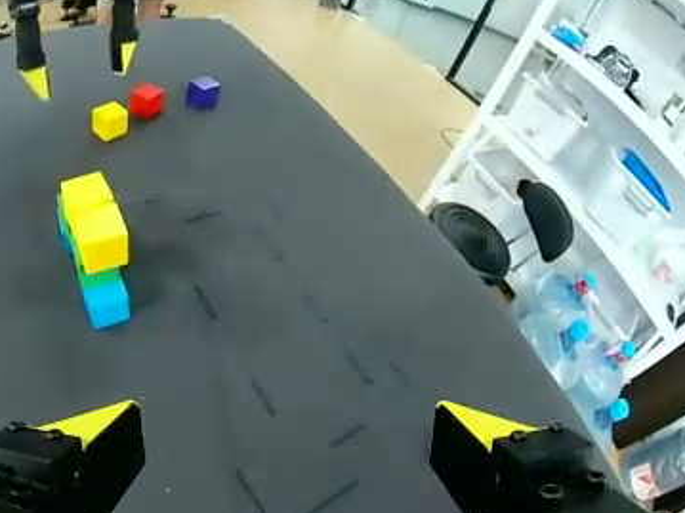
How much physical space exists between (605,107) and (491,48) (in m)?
1.782

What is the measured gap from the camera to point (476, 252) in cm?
119.1

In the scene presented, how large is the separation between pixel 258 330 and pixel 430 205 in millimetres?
1570

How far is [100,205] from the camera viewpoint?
0.723ft

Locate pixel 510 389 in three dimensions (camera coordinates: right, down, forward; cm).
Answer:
(17.5, 13.5, 37.4)

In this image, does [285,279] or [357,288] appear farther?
[357,288]

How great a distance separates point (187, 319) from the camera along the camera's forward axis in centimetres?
29.3

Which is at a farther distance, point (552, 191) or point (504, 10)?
point (504, 10)

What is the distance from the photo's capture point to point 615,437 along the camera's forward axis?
131.5 cm

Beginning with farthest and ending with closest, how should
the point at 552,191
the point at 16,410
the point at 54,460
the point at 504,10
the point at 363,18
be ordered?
the point at 363,18 > the point at 504,10 > the point at 552,191 > the point at 16,410 > the point at 54,460

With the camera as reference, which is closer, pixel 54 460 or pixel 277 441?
pixel 54 460

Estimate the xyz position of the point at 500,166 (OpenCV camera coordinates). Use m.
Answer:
(0.721, -0.405, 1.702)

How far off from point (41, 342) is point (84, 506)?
0.796 ft

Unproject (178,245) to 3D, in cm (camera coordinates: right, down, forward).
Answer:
(-14.3, -1.1, 33.3)

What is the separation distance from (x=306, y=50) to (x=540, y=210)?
6.904ft

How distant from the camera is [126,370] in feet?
0.812

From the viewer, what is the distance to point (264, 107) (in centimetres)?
52.2

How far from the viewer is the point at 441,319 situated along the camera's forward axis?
1.303 feet

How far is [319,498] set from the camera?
9.62 inches

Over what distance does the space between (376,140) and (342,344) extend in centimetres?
189.0

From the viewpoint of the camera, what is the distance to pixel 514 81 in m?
1.355

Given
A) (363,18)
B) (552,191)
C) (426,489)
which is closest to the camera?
(426,489)

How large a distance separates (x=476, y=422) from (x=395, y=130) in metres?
2.289
